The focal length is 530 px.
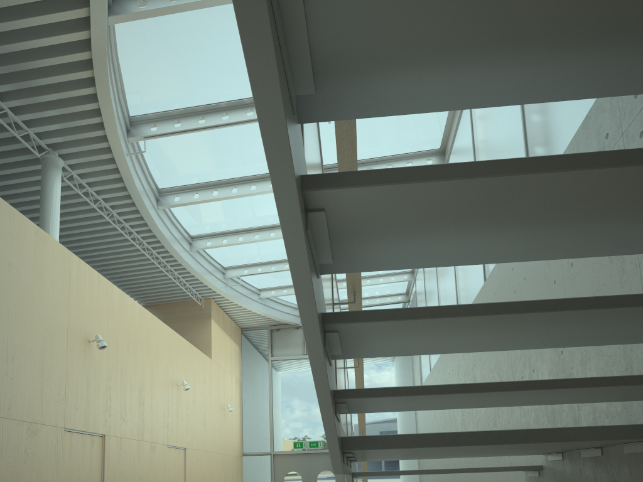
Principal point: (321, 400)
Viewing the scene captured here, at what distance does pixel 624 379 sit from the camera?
6.51 ft

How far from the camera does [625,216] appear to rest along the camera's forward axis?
1322 millimetres

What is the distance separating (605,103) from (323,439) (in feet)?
39.1

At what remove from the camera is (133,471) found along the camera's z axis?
7.61 meters

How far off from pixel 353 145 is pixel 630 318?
117cm

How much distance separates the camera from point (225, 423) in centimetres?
1278

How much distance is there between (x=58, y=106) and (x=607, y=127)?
5.30m

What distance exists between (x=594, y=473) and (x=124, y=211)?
718 centimetres

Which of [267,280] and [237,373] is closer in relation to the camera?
[267,280]

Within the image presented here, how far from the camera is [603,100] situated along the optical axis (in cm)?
294

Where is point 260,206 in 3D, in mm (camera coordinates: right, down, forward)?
(-1046, -3314, 9118)

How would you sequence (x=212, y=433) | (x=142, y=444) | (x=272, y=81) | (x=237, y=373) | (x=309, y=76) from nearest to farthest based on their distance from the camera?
(x=272, y=81) < (x=309, y=76) < (x=142, y=444) < (x=212, y=433) < (x=237, y=373)

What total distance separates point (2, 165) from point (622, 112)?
22.1ft

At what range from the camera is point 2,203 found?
5.04 metres

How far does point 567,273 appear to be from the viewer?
3.55 metres

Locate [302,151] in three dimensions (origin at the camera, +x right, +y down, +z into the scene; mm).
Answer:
(-43, -580, 1242)

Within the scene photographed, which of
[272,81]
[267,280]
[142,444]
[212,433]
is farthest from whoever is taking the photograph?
[267,280]

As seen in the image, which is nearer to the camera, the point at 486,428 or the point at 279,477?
the point at 486,428

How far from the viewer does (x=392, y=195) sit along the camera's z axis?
1.18 m

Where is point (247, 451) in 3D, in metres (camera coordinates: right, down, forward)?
(-2.03, 1.39, 14.54)

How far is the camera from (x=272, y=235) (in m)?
10.3

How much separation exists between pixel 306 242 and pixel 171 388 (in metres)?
8.48

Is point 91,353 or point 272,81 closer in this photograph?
point 272,81
